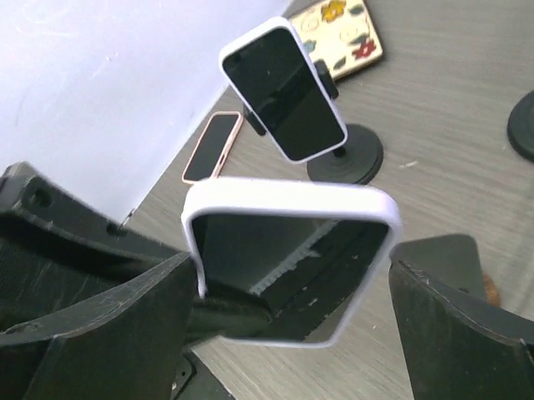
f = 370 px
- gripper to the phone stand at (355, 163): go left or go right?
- Right!
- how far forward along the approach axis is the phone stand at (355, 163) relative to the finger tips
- Roughly 0.299m ahead of the tips.
